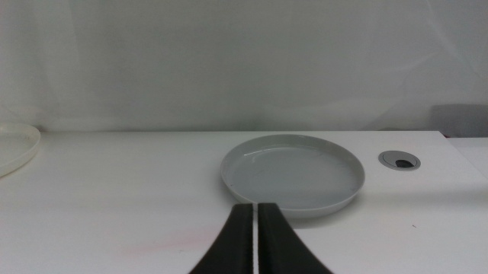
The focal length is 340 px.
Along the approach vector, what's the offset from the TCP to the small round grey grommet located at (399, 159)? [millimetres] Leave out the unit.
362
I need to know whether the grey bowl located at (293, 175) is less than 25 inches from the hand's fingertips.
Yes
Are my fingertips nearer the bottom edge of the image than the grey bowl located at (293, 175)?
Yes
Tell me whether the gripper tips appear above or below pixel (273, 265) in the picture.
Above
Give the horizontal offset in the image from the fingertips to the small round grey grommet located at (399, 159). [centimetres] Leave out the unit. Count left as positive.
-21.7
